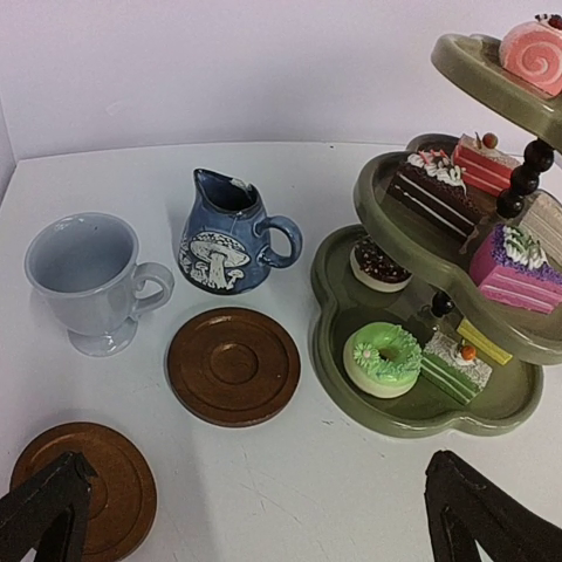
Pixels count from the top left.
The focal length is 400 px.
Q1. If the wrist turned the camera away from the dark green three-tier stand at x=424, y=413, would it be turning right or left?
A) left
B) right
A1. A)

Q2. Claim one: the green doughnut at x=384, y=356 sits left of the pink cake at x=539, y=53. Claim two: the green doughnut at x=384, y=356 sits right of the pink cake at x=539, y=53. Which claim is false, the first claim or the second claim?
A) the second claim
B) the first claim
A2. A)

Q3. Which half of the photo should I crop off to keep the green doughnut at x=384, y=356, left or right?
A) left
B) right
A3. A)

